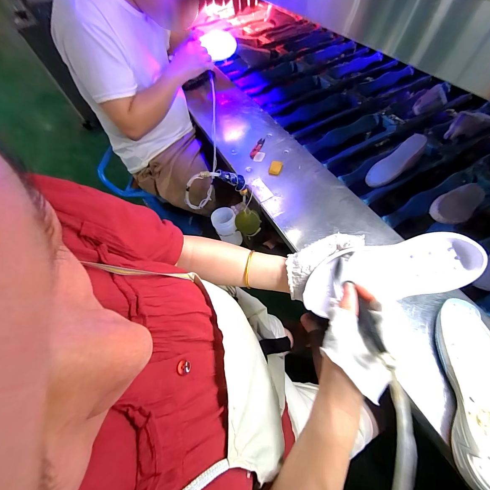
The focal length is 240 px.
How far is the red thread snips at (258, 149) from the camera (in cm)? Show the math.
Edge pixels: (263, 138), (250, 158)
True size ≈ 8.1 cm
Size in pixels = √((263 - 250)² + (158 - 138)²) = 24 px
Distance from the camera = focal length × true size / size in pixels = 240 × 8.1 / 24 = 81.0 cm
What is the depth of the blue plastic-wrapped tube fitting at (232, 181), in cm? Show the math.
Edge pixels: (216, 171), (245, 188)
True size ≈ 9.3 cm
Size in pixels = √((245 - 216)² + (188 - 171)²) = 34 px
Distance from the camera = focal length × true size / size in pixels = 240 × 9.3 / 34 = 65.6 cm
